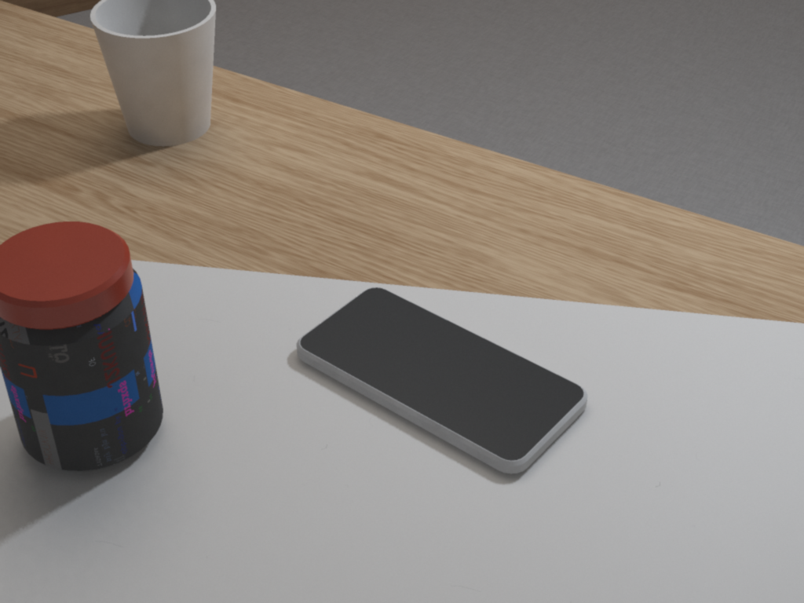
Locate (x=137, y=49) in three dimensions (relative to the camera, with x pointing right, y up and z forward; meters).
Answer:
(-0.161, 0.154, 0.721)

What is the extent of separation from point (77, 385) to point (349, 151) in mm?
313

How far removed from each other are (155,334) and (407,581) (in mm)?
209

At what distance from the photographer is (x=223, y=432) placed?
56.5 cm

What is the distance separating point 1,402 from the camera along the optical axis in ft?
1.908

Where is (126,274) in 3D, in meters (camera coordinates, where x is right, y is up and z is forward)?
(-0.117, 0.012, 0.504)

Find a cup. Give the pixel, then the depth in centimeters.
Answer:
(159, 65), 73.0 centimeters

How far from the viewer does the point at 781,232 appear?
82.65 inches

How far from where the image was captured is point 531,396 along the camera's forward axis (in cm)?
57.2

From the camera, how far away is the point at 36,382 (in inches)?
19.89

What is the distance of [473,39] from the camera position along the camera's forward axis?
8.882ft

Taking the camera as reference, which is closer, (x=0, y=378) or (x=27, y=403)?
(x=27, y=403)

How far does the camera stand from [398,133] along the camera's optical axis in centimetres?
78.8

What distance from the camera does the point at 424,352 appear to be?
0.598m

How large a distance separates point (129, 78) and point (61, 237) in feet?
0.817

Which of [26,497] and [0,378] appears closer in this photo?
[26,497]

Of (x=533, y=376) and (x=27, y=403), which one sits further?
(x=533, y=376)

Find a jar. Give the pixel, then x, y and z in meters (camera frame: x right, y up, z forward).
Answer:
(76, 346), at (-0.136, -0.019, 0.494)

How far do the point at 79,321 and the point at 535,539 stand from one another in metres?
0.215
